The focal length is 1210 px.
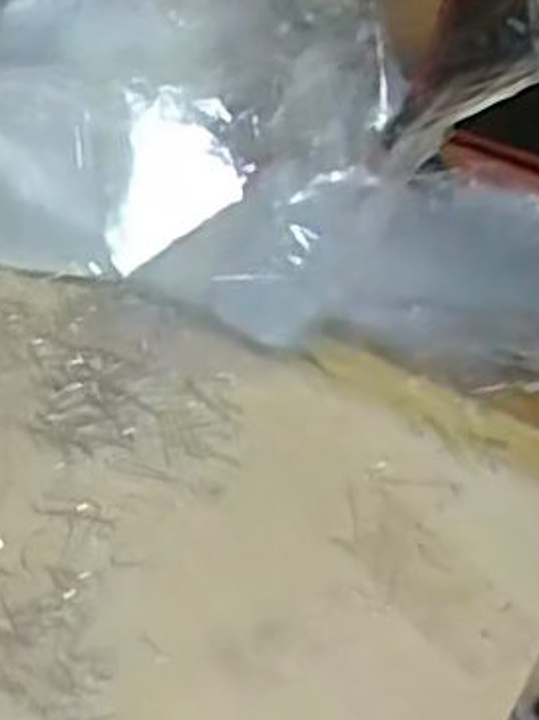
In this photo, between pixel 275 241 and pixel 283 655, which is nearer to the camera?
pixel 283 655

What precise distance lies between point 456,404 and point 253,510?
0.103 m

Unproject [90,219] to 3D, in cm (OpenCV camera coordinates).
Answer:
(-8.3, -6.5, 56.1)

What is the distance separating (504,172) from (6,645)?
0.323 meters

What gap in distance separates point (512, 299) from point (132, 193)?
0.595 feet

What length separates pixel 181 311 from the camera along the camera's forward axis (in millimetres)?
540

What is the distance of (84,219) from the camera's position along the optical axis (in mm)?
561

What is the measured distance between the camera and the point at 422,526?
47.8cm

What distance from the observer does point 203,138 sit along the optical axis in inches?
22.68

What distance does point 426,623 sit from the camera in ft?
1.488

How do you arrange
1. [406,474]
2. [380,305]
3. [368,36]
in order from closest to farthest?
1. [406,474]
2. [380,305]
3. [368,36]

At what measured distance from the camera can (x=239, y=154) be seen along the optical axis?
22.64 inches

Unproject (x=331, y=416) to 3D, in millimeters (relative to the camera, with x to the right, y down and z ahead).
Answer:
(26, 24, 508)

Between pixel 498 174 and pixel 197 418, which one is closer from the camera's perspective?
pixel 197 418

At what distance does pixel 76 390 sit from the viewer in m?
0.514

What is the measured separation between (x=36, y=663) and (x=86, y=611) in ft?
0.086

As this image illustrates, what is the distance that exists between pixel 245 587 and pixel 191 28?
0.297 m

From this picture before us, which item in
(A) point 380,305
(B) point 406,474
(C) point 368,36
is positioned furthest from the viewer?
(C) point 368,36

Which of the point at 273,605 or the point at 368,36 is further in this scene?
the point at 368,36

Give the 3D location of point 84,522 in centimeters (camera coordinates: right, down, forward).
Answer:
(-7.2, 6.3, 47.2)

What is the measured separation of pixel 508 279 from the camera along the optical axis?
542 mm

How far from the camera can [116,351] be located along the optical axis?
0.528 m

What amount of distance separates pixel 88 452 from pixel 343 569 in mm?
115
